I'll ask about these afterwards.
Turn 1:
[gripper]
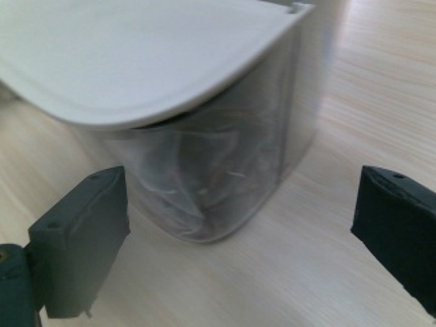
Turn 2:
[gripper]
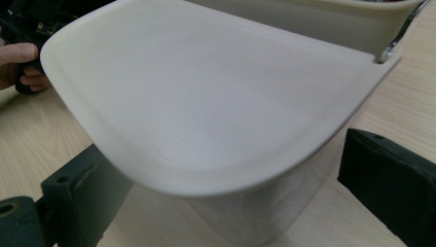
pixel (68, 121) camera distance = 270mm.
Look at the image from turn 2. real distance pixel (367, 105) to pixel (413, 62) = 92mm.
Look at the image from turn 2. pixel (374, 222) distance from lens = 152mm.
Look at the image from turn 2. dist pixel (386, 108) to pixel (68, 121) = 346mm.
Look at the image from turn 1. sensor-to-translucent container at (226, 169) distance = 137mm.
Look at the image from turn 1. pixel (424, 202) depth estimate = 74mm.
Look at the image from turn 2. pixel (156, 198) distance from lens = 193mm.
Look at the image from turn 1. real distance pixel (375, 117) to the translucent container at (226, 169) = 160mm.
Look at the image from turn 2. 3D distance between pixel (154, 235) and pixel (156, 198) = 30mm.
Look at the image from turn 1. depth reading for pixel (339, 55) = 293mm.
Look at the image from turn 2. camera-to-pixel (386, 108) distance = 210mm.
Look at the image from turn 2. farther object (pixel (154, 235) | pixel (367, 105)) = Pixel (367, 105).
